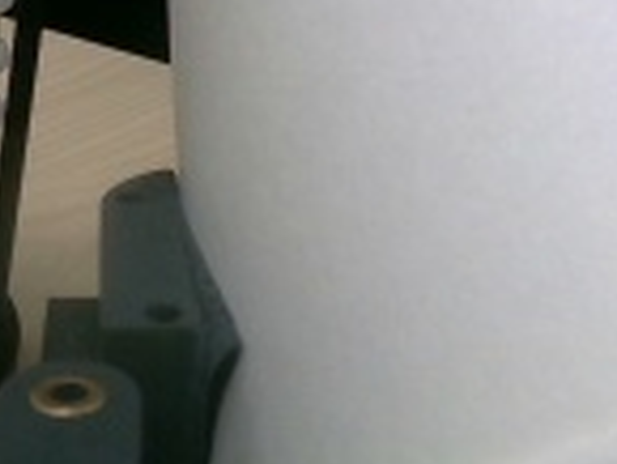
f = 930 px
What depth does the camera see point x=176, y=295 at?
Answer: Its depth is about 0.084 meters.
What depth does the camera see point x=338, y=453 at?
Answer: Its depth is about 0.071 meters.
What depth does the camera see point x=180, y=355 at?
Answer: Its depth is about 0.080 meters.
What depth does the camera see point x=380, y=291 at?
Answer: Its depth is about 0.073 meters.
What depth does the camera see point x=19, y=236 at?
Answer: Its depth is about 0.309 meters.
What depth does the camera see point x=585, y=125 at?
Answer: Its depth is about 0.071 meters.
